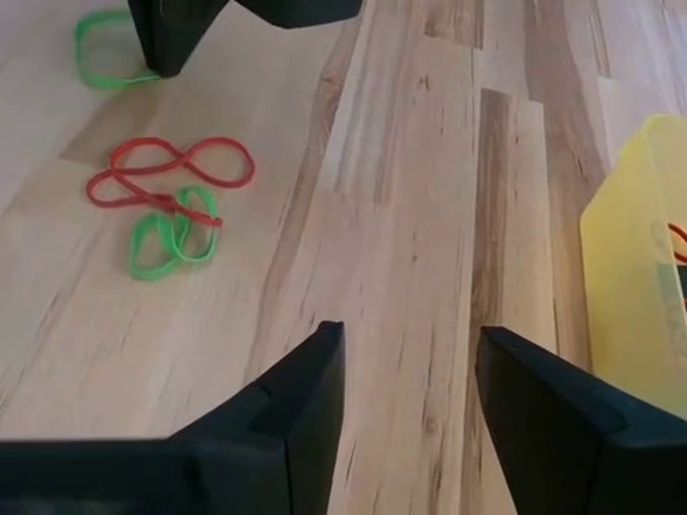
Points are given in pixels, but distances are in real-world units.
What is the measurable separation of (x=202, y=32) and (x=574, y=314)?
23.1cm

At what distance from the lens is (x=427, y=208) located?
24.9cm

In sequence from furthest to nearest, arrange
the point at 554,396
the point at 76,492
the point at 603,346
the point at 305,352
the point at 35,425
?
the point at 603,346 → the point at 35,425 → the point at 305,352 → the point at 554,396 → the point at 76,492

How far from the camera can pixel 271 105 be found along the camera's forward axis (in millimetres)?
271

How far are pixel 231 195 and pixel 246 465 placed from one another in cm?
20.4

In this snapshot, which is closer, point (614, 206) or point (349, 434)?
point (349, 434)

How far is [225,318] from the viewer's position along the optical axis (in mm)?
205

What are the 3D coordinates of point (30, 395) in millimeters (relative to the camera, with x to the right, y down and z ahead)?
(-117, 52, 180)

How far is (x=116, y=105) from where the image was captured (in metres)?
0.26

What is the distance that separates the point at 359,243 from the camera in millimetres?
232

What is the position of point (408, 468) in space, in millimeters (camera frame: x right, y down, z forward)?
(26, 84, 183)

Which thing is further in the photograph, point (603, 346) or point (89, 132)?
point (89, 132)

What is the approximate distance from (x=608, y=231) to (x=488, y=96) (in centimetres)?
12.8

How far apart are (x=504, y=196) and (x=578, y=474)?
8.58 inches

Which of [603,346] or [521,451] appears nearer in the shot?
[521,451]

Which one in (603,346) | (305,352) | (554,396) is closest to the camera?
(554,396)

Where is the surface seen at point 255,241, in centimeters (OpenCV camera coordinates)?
(-4.2, -0.8, 22.6)

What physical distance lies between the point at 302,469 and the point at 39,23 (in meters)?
0.32

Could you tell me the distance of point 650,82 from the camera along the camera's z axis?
336 mm

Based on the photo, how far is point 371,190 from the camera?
250 millimetres

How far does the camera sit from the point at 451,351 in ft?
0.69

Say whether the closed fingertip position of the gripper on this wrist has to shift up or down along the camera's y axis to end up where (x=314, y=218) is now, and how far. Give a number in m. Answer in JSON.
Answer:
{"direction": "up", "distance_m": 0.039}

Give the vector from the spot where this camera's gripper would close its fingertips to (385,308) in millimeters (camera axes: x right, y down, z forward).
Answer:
(3, 5, 109)

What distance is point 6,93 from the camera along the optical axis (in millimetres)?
249

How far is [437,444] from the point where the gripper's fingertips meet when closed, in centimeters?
10.2

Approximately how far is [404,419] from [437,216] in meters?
0.11

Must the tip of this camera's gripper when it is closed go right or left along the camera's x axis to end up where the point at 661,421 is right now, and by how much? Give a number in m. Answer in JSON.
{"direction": "right", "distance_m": 0.025}
